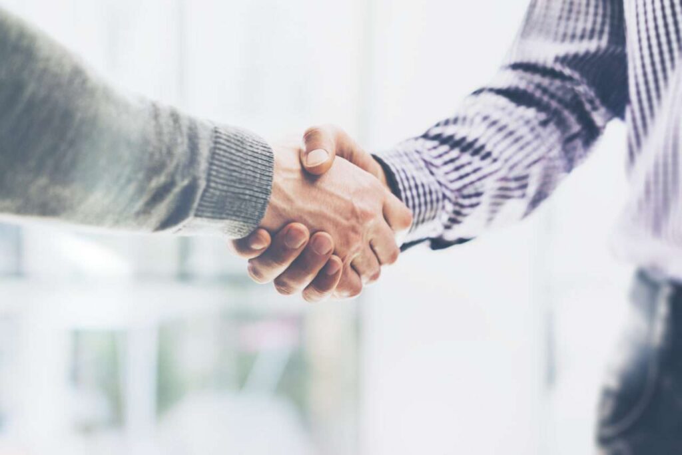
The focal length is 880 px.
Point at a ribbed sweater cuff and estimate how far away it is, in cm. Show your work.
Pixel: (236, 181)
Opposite edges: (231, 237), (242, 130)
Span in pixels = √((242 - 231)² + (237 - 130)²) = 108 px
True span ≈ 8.5 cm
Distance from the camera = focal length × true span / span in pixels = 880 × 8.5 / 108 = 69.3 cm
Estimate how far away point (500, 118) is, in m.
0.815
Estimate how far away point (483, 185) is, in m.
0.811
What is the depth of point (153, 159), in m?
0.628
